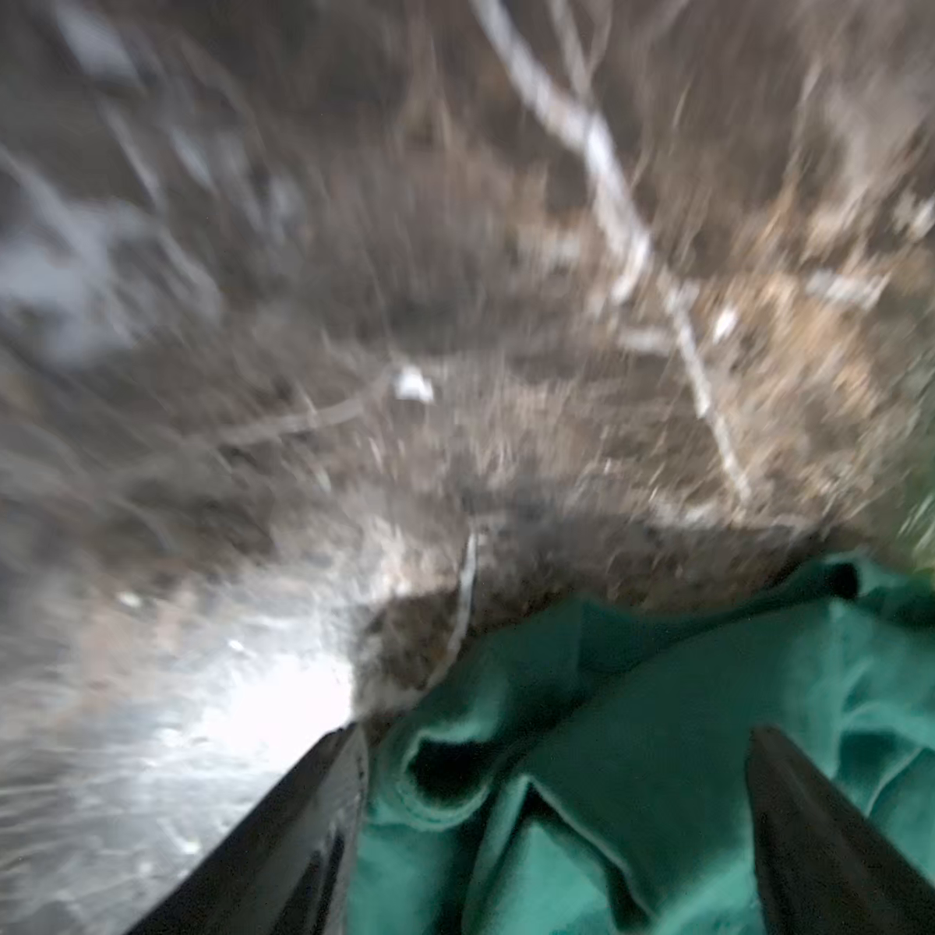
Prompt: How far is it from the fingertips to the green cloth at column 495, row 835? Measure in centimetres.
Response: 4.6 cm.

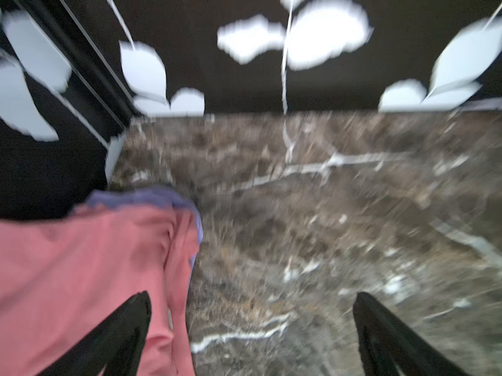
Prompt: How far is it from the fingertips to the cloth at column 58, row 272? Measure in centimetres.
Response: 21.0 cm.

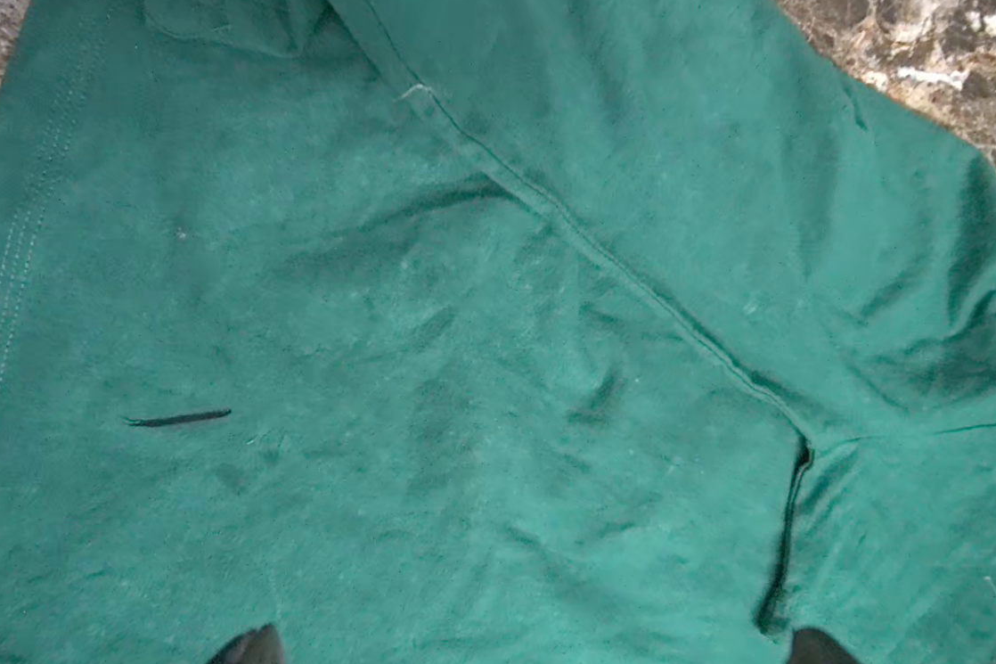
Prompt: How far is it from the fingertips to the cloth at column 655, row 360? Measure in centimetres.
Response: 18.3 cm.

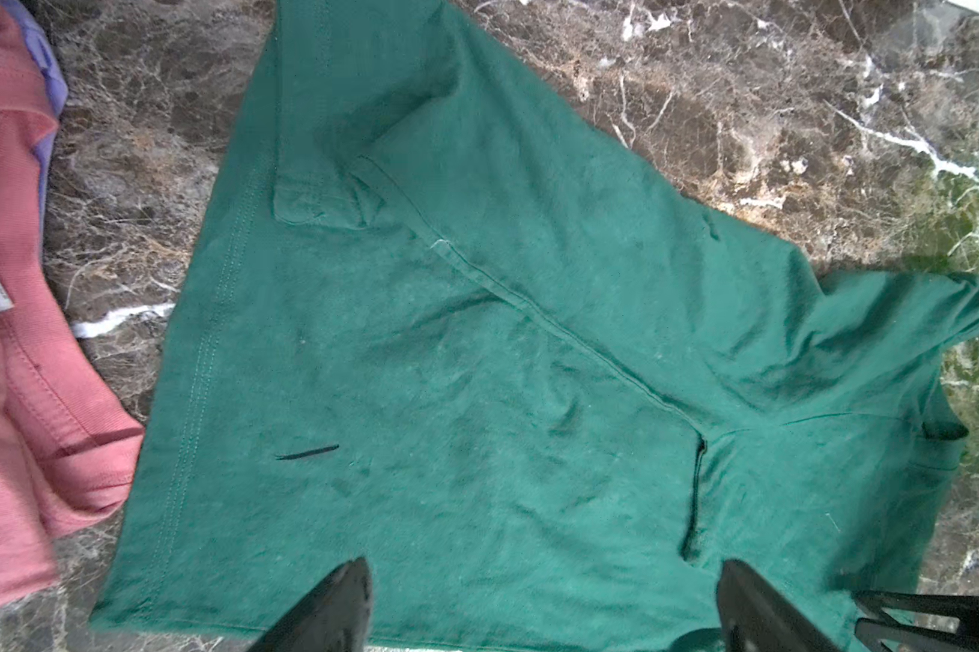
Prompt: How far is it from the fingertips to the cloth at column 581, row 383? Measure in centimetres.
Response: 19.3 cm.

